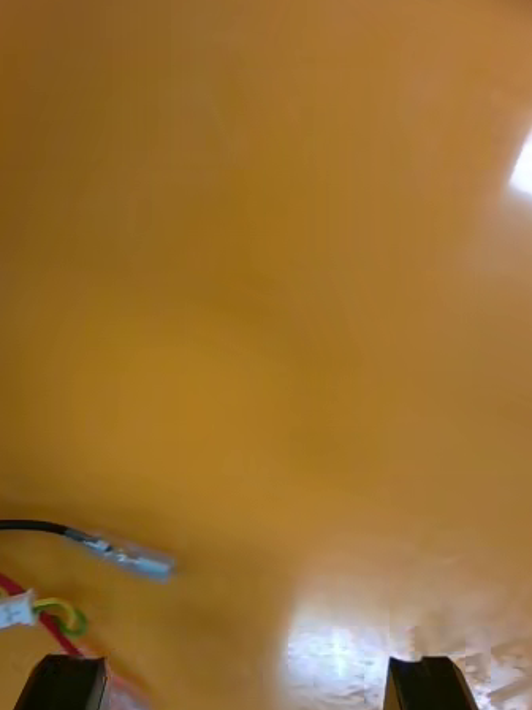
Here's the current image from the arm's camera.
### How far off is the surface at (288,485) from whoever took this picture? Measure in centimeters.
Roughly 12.5 cm.

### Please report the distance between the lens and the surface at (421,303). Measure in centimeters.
Roughly 11.7 cm from the viewpoint.

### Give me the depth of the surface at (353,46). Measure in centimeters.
About 10.4 cm from the camera.

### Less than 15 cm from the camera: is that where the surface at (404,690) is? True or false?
True

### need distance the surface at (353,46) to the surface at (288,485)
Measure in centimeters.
My estimate is 8.0 cm.

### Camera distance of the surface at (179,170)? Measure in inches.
Somewhere near 4.2 in.

